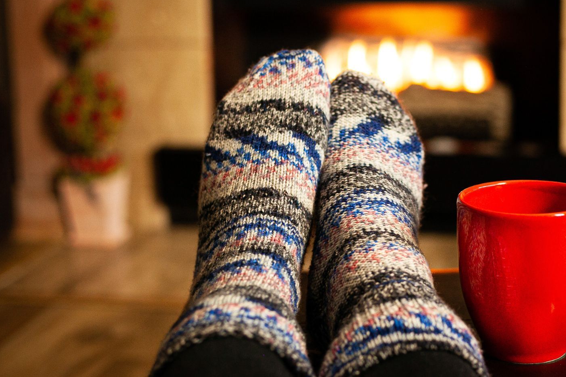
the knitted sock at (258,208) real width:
92 millimeters
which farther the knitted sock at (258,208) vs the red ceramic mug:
the knitted sock
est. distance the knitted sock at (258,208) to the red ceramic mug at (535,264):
242 millimeters
